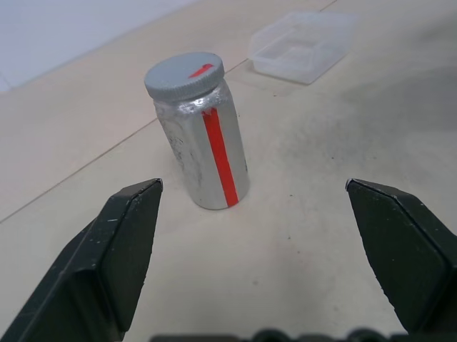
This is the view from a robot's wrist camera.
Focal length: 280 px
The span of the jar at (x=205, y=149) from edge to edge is 48 mm.
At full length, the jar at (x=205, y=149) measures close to 116 mm.
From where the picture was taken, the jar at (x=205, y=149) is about 183 mm away.
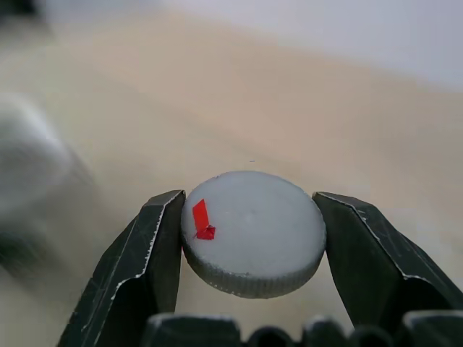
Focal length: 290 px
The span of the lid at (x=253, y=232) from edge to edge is 43 mm.
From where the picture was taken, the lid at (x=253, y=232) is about 82 mm away.
